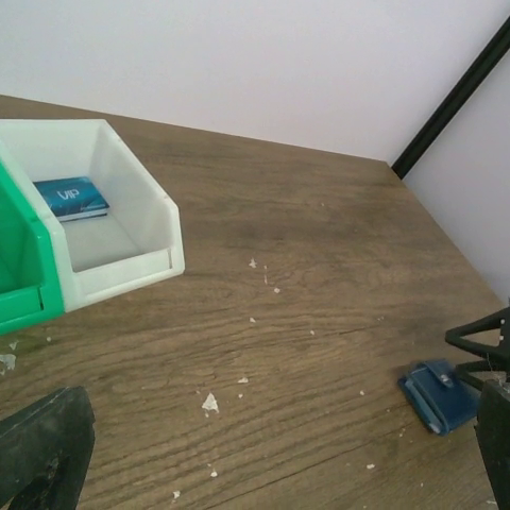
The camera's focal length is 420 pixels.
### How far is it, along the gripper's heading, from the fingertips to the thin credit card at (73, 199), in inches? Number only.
14.0

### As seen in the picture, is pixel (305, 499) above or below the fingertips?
below

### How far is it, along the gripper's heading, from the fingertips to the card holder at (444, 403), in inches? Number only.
11.4

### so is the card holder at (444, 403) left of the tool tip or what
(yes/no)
no

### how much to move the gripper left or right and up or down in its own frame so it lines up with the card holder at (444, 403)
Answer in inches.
right 7.3; down 10.9

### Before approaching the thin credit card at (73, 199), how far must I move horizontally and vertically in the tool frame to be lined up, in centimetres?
left 22.3; down 5.6

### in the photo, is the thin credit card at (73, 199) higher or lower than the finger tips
higher

